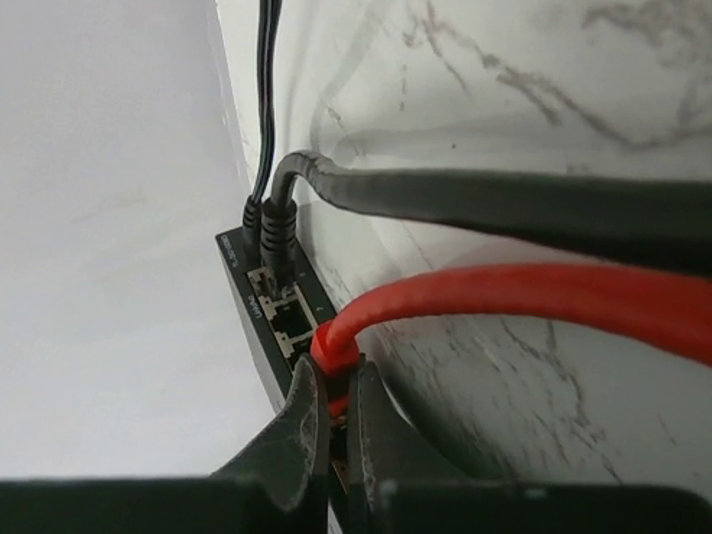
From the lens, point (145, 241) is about 28.3 cm away.
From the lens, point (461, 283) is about 7.8 cm away.
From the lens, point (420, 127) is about 8.0 cm away.
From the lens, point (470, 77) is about 6.4 cm away.
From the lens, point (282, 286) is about 17.6 cm away.
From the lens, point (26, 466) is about 41.5 cm away.
